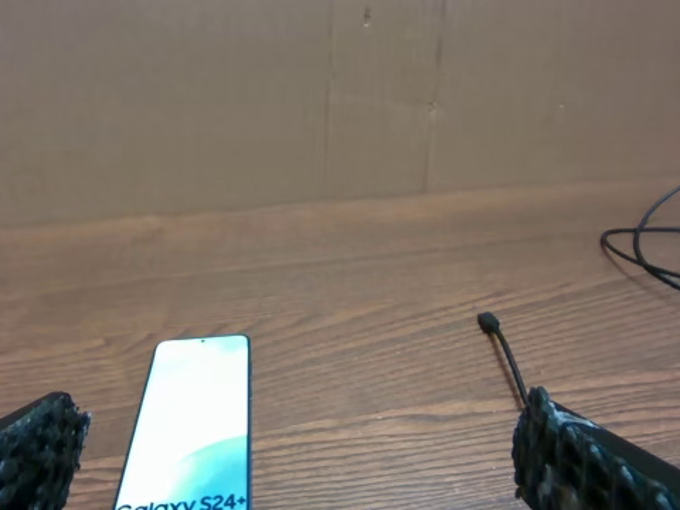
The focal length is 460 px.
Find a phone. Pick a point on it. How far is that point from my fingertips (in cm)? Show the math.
Where the fingertips would meet: pixel (300, 418), depth ≈ 9.5 cm
Phone: pixel (187, 466), depth ≈ 27.0 cm
Forward = object depth − fingertip depth = 27.0 − 9.5 = 17.5 cm
Right of the fingertips ≈ -6.8 cm
Down from the fingertips ≈ 9.1 cm
Straight-line distance = √(forward² + right² + down²) = √(17.5² + (-6.8)² + 9.1²) = 20.9 cm
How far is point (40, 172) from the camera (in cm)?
55.9
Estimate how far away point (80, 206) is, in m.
0.587
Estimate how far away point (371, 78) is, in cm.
58.3
